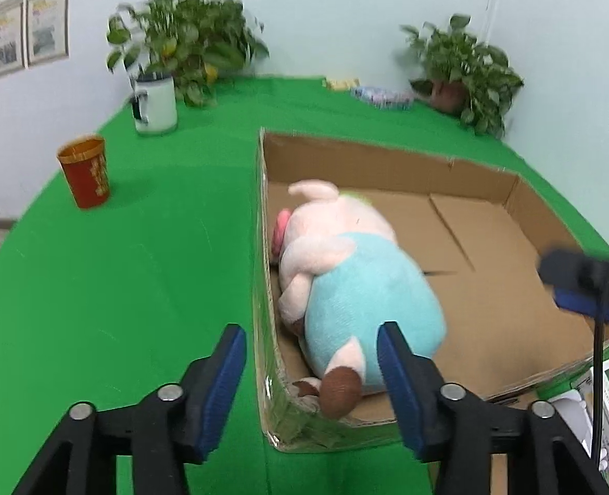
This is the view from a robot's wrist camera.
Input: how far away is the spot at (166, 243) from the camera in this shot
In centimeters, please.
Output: 31.3 centimeters
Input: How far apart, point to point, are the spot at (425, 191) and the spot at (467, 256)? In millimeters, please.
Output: 143 millimeters
